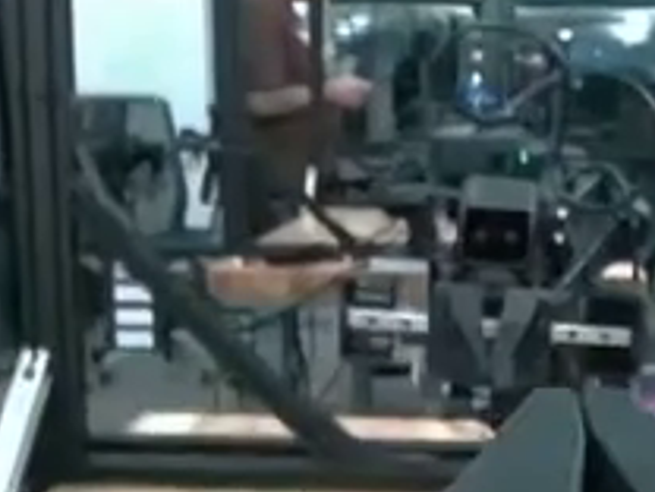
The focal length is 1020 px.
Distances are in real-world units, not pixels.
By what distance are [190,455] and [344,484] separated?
0.476 ft

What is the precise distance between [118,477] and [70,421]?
0.056m

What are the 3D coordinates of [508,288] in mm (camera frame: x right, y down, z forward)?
(106, 25, 591)

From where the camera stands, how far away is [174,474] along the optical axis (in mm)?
817

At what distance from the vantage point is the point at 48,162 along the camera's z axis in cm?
79.9

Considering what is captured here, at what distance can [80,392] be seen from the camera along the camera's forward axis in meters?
0.822

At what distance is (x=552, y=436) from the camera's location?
0.295 ft

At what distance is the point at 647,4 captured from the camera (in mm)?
4354

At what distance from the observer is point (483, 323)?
58.0cm

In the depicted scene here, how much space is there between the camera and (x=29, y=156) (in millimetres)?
800

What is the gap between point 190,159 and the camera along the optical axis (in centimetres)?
272.7

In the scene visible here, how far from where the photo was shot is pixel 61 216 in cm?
80.2

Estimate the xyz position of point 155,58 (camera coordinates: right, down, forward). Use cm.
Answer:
(-62.4, -70.3, 405.0)

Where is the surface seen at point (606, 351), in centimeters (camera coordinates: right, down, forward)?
(16.9, 6.4, 60.5)

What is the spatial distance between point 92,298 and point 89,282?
1.4 centimetres
